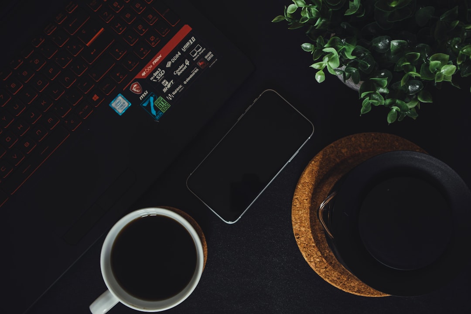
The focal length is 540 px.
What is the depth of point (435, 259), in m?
0.485
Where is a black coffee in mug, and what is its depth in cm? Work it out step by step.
Pixel: (153, 258)
Endpoints: (119, 283), (188, 232)
Apparent size = sqrt((188 - 119)^2 + (283 - 232)^2) = 86 px
Physical size ≈ 9.1 cm
Depth = focal length * physical size / apparent size = 540 * 9.1 / 86 = 57.1 cm
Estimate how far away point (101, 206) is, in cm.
55.3
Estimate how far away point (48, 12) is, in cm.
53.5
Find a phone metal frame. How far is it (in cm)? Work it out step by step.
Pixel: (274, 176)
Endpoints: (209, 208), (292, 106)
Apparent size = sqrt((292 - 209)^2 + (208 - 106)^2) = 132 px
Physical size ≈ 14.0 cm
Depth = focal length * physical size / apparent size = 540 * 14.0 / 132 = 57.3 cm
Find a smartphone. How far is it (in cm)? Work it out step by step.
Pixel: (249, 156)
Endpoints: (207, 206), (293, 106)
Apparent size = sqrt((293 - 207)^2 + (206 - 106)^2) = 132 px
Physical size ≈ 13.9 cm
Depth = focal length * physical size / apparent size = 540 * 13.9 / 132 = 56.9 cm
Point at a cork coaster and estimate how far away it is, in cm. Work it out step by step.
Pixel: (319, 192)
Endpoints: (315, 271), (355, 134)
Apparent size = sqrt((355 - 315)^2 + (271 - 134)^2) = 143 px
Physical size ≈ 14.9 cm
Depth = focal length * physical size / apparent size = 540 * 14.9 / 143 = 56.3 cm
